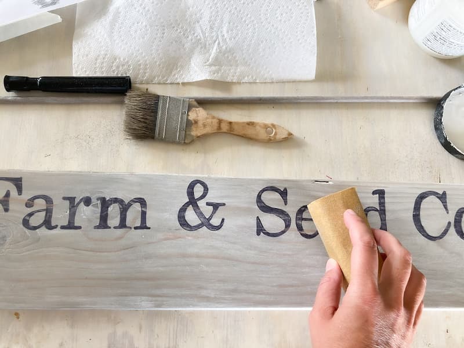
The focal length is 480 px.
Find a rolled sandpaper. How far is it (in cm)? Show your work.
Location: (337, 227)
Opposite edges: (331, 194), (345, 288)
Size in pixels = sqrt((345 - 331)**2 + (288 - 194)**2) = 95 px
Actual size ~ 9.5 cm
Depth = focal length * actual size / size in pixels = 480 * 9.5 / 95 = 48.0 cm
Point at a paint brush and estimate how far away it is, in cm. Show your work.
Location: (187, 120)
Opposite edges: (125, 112), (292, 134)
Size in pixels = sqrt((292 - 125)**2 + (134 - 112)**2) = 168 px
Actual size ~ 18.9 cm
Depth = focal length * actual size / size in pixels = 480 * 18.9 / 168 = 54.0 cm
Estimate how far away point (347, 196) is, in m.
0.487
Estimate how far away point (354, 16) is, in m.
0.605
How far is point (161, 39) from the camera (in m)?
0.567
